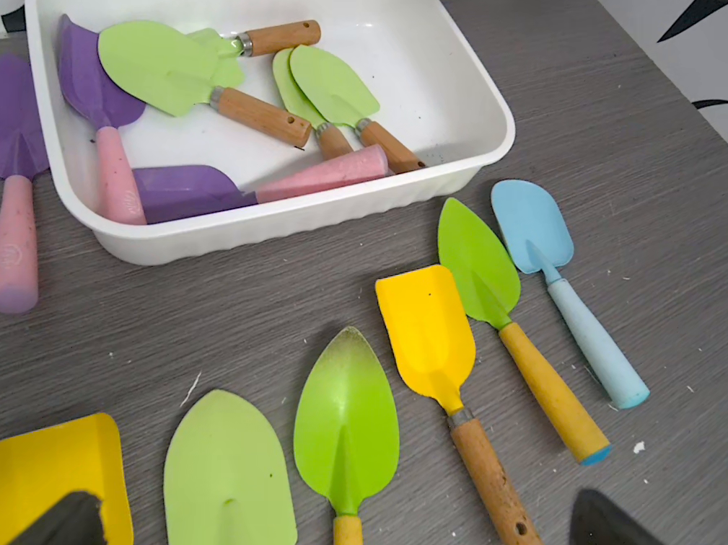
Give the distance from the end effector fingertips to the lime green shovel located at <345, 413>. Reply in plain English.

About 0.237 meters straight-line.

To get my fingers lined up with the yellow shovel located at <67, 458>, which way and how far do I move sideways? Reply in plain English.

About 0.142 meters left.

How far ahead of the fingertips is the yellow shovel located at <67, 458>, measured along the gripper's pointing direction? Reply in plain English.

0.126 meters.

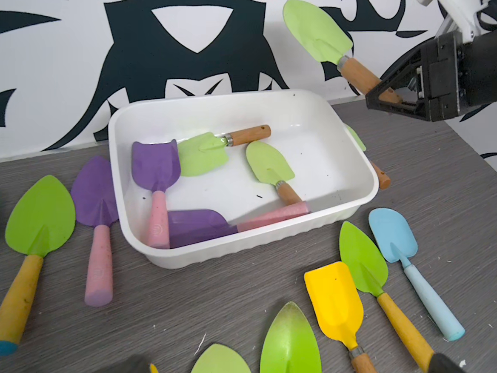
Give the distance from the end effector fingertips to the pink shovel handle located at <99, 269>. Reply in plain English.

About 0.302 meters straight-line.

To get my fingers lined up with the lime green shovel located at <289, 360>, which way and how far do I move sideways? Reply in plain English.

About 0.008 meters right.

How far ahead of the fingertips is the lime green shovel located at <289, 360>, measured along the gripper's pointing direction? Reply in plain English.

0.160 meters.

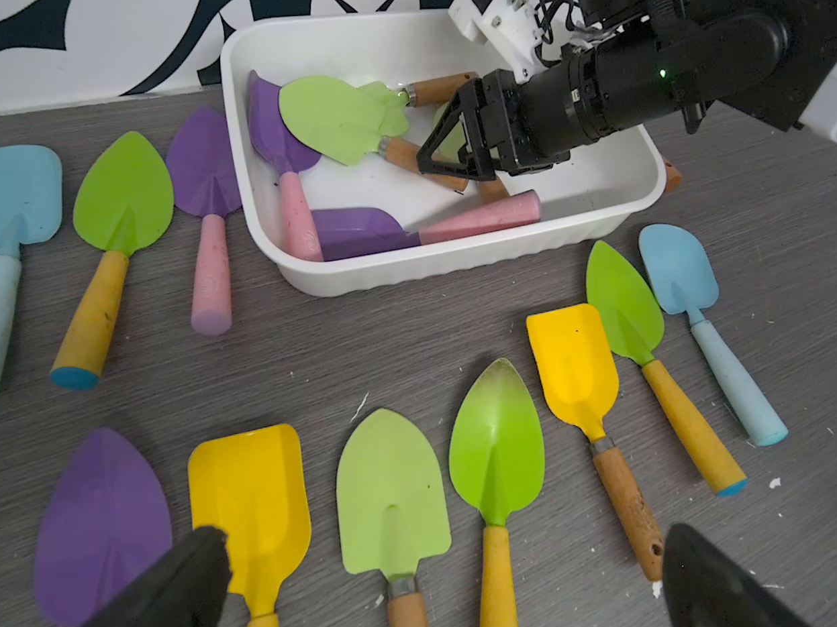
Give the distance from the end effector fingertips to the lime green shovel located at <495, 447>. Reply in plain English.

About 0.248 meters straight-line.

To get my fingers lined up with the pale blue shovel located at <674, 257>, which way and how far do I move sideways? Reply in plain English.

About 0.234 meters right.

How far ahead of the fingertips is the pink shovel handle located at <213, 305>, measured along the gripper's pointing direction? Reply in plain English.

0.218 meters.

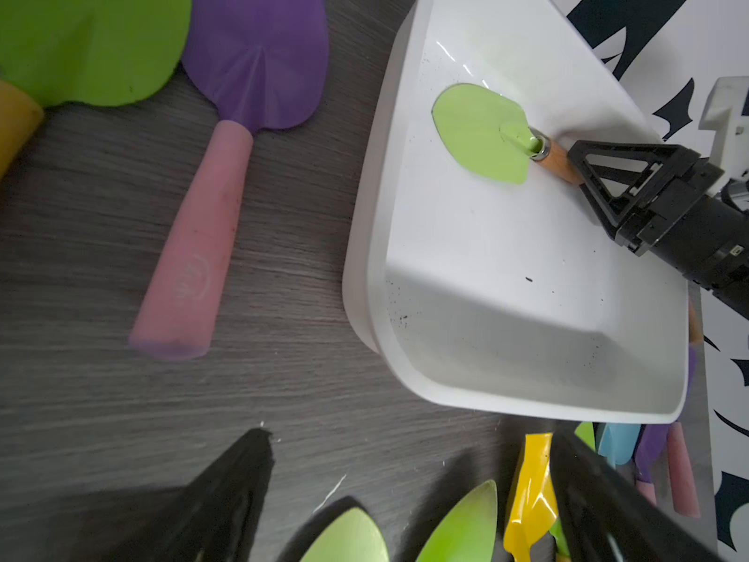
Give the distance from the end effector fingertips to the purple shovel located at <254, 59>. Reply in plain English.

About 0.188 meters straight-line.

